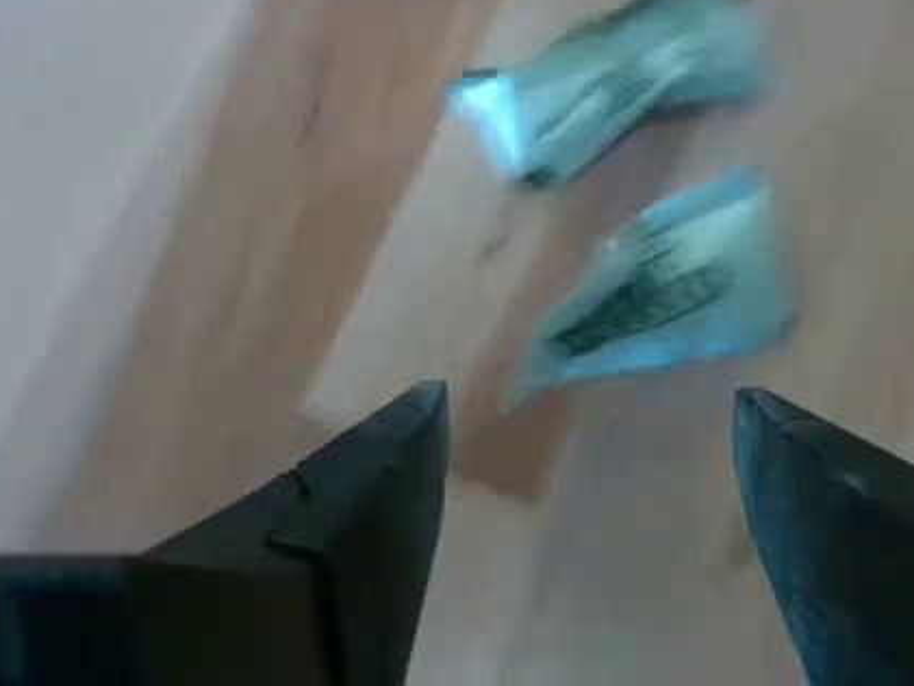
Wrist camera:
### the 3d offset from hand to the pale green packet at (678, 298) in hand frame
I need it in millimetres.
Right by 15 mm, up by 13 mm and forward by 21 mm.

